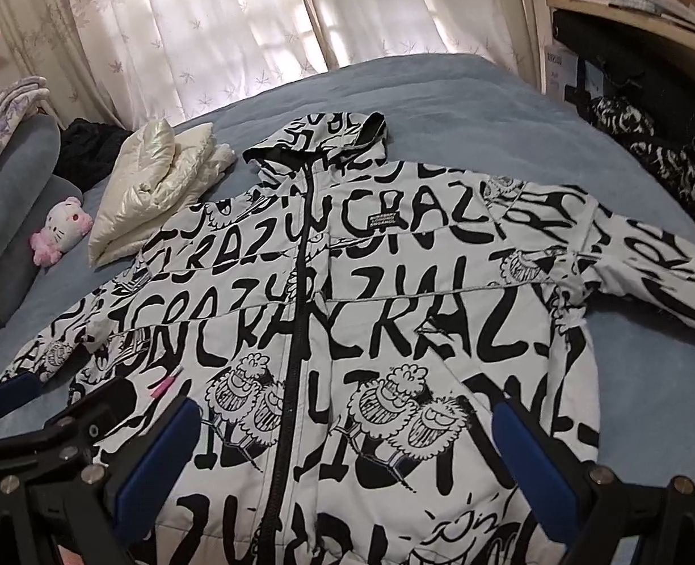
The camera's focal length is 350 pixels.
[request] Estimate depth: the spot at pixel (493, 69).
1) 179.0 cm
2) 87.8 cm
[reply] 2)
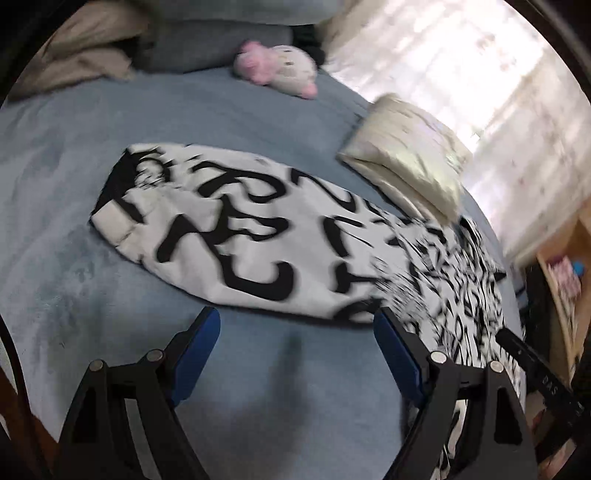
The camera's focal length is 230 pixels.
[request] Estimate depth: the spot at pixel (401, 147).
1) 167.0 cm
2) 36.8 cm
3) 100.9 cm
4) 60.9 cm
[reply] 2)
